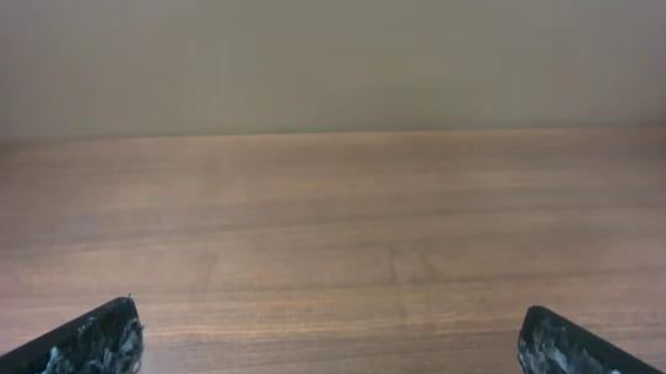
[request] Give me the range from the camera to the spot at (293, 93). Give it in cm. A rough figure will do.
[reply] 60 cm
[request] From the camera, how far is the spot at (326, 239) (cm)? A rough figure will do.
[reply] 39 cm
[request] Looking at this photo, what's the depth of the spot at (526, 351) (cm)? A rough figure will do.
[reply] 9 cm
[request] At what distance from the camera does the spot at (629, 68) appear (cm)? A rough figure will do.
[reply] 61 cm
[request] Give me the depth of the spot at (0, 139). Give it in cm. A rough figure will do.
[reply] 61 cm
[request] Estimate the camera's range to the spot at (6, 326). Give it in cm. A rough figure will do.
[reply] 30 cm
